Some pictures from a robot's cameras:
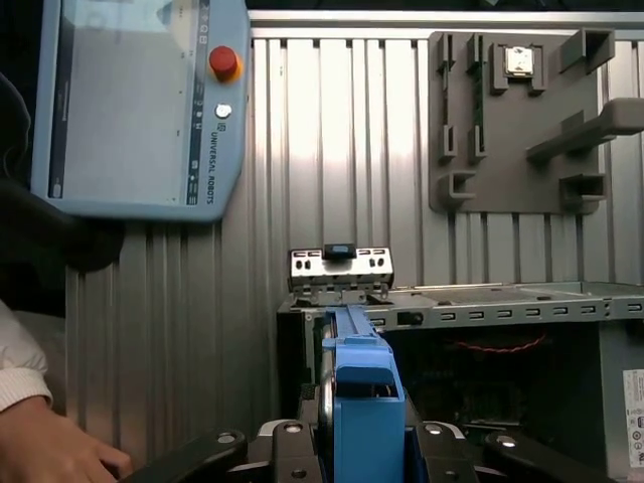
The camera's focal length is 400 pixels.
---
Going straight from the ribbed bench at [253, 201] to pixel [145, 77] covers 18 centimetres.
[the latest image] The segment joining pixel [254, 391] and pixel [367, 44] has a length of 44 centimetres.
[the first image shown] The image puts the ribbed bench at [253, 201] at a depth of 47 centimetres.
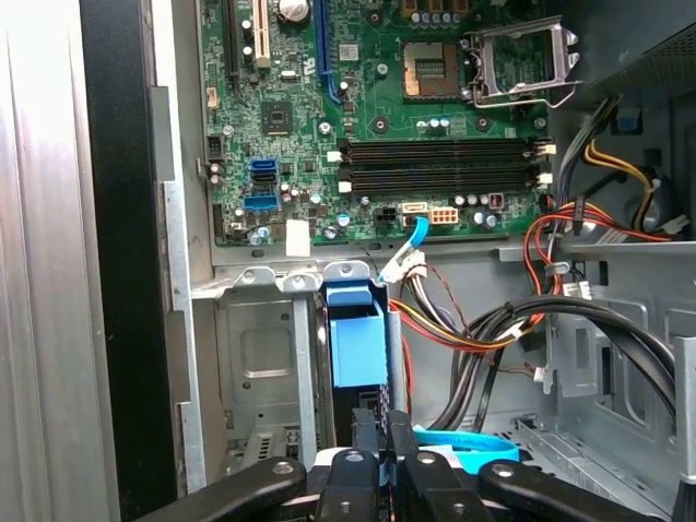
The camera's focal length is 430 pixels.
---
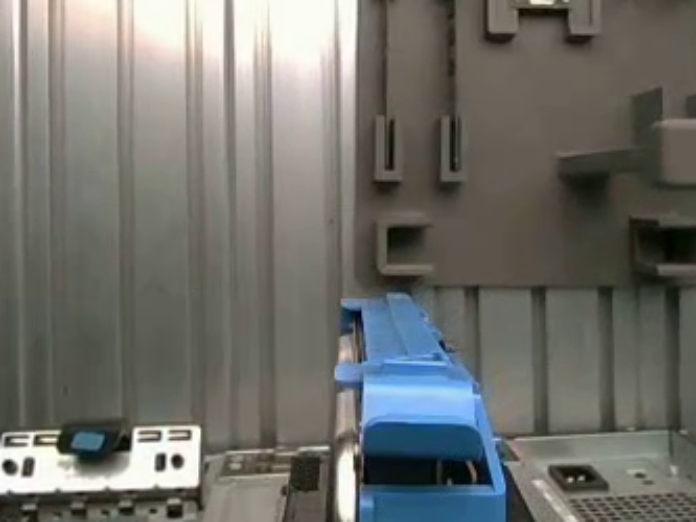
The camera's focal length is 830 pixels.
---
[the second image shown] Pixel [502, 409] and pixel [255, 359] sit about 20 centimetres from each other.
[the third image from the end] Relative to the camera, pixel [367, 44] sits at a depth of 48 centimetres.
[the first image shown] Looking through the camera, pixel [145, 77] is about 44 centimetres away.
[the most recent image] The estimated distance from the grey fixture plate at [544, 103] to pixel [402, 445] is 39 centimetres.
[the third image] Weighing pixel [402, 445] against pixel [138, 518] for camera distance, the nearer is pixel [402, 445].
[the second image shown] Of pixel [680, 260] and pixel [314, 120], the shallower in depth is pixel [680, 260].
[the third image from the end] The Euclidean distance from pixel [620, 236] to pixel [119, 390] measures 63 centimetres.
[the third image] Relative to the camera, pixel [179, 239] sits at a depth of 48 centimetres.
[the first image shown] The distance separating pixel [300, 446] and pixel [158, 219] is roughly 39 centimetres.
